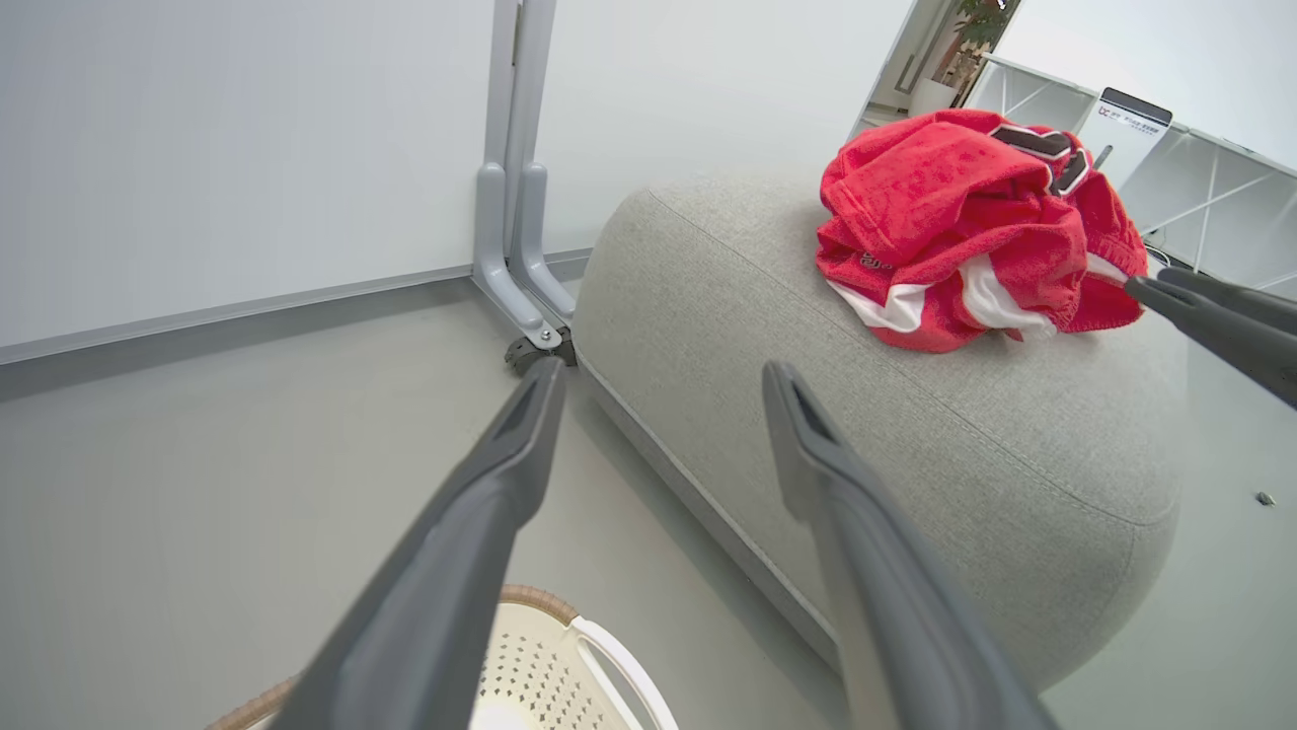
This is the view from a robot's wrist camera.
If air were blown at the bright red soft garment at (979, 239) from the photo's middle outward, which way would the bright red soft garment at (979, 239) be pushed, left or right?
Right
If the two vertical halves of the frame changed places, would the bright red soft garment at (979, 239) be found to the right of the centre line?
No
